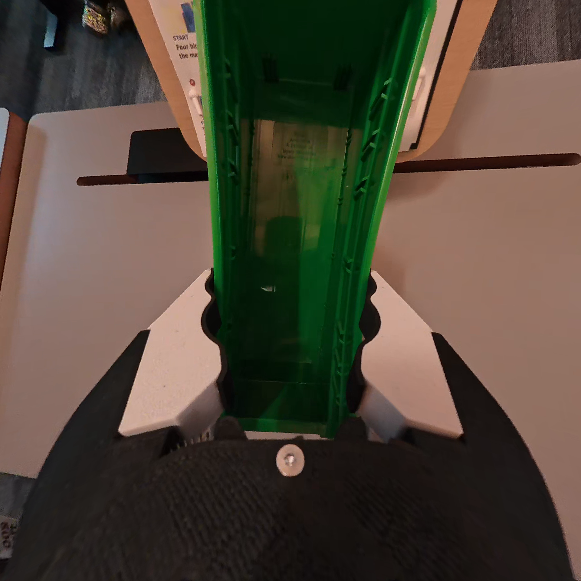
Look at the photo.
Looking through the camera, the surface at [512, 93] is about 39.9 centimetres away.
Looking through the camera, the surface at [429, 234] is about 39.8 centimetres away.
Looking through the camera, the surface at [427, 168] is about 41.5 centimetres away.
Looking through the camera, the surface at [11, 303] is about 51.0 centimetres away.
Looking through the camera, the surface at [84, 409] is about 6.2 centimetres away.
